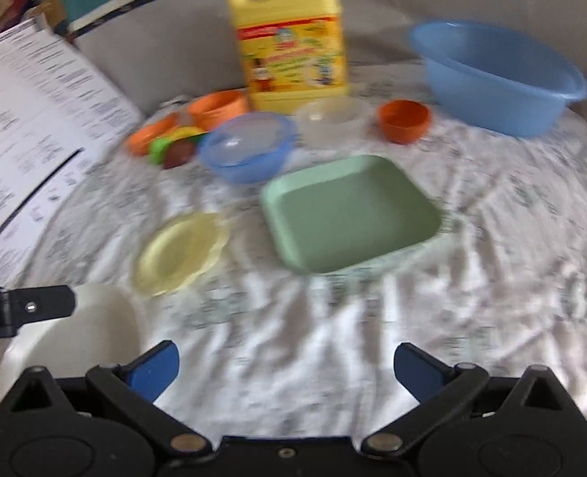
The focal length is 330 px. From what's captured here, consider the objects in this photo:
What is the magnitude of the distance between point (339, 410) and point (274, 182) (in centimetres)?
22.7

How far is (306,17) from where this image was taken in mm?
375

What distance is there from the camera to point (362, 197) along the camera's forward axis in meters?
0.319

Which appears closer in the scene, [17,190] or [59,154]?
[17,190]

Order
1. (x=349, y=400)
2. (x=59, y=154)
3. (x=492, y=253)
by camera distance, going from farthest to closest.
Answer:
(x=59, y=154) > (x=492, y=253) > (x=349, y=400)

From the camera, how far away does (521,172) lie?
0.313m

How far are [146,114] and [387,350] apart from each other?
0.751 meters

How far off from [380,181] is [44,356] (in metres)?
0.375

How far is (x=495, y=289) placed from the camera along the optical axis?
221mm

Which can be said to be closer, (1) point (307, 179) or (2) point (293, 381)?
(2) point (293, 381)

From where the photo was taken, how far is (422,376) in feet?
0.331

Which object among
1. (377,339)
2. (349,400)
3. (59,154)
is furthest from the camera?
(59,154)

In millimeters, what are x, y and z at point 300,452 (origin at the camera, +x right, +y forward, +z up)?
(2, 52, -39)

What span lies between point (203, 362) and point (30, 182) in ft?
1.579

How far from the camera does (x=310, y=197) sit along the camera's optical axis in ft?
1.092

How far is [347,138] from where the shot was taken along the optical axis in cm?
36.5

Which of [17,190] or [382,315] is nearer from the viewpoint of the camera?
[382,315]

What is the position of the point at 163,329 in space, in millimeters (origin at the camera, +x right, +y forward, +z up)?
(-103, 243, -71)

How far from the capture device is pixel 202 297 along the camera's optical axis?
261 millimetres

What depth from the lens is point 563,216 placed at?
0.843 feet

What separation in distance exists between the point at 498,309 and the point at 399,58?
482 millimetres

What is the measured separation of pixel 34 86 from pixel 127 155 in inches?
12.77

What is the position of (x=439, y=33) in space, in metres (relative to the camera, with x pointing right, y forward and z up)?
(0.241, 0.440, 0.346)
